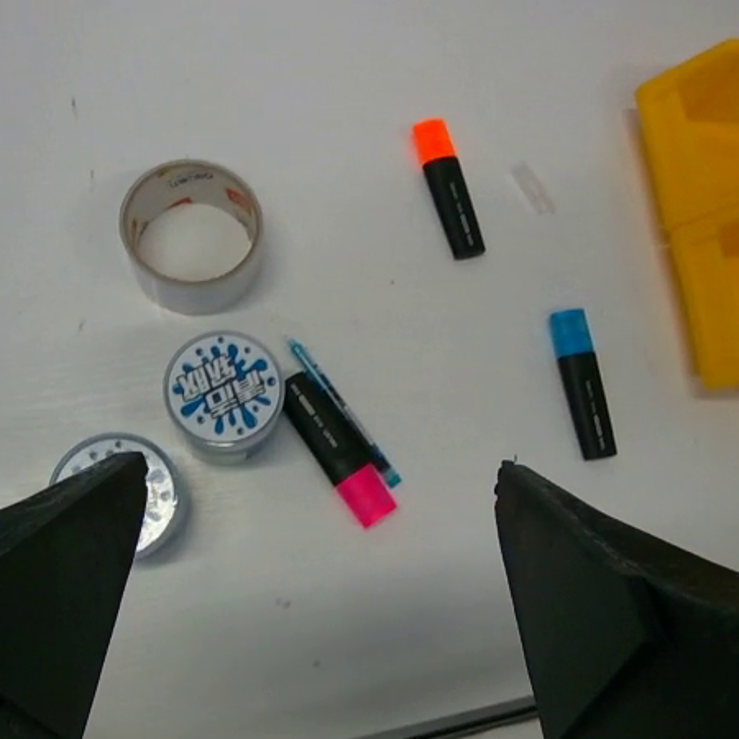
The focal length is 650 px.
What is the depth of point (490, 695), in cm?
39.3
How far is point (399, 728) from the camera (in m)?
0.380
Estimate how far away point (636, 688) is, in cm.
7.7
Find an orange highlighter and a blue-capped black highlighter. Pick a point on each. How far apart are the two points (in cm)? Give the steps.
Orange highlighter: at (436, 151), depth ≈ 45.8 cm
Blue-capped black highlighter: at (570, 335), depth ≈ 44.2 cm
Gap across the image ≈ 16.0 cm
Depth gap = 45.8 - 44.2 = 1.6 cm
Total distance = √(gap across the image² + depth gap²) = √(16.0² + 1.6²) = 16.1 cm
